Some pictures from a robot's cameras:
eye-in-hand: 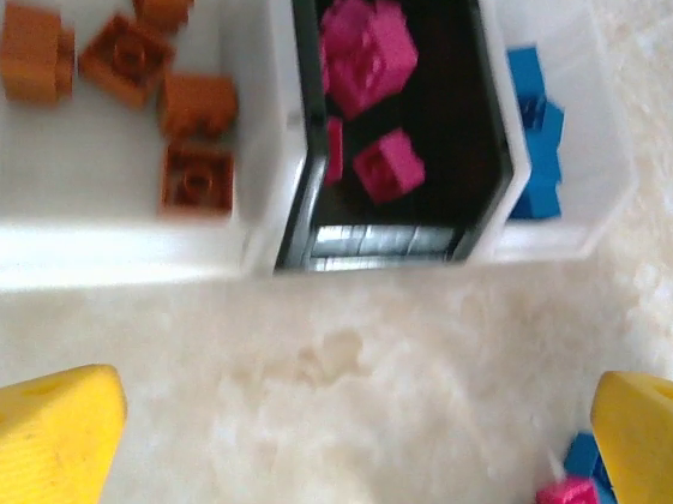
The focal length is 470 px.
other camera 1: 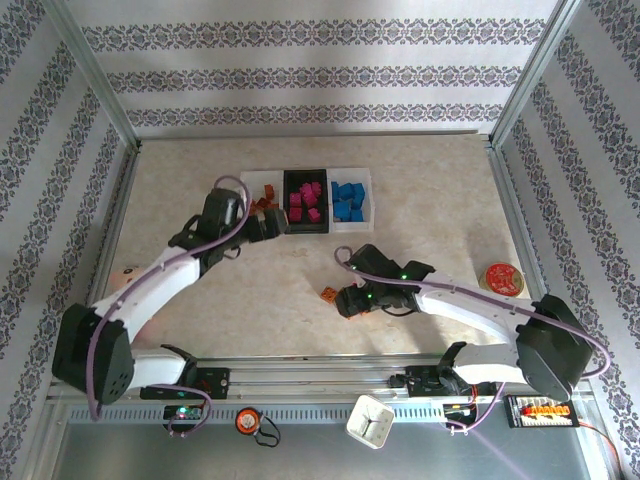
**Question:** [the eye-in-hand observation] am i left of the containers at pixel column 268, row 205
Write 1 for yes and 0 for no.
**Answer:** 0

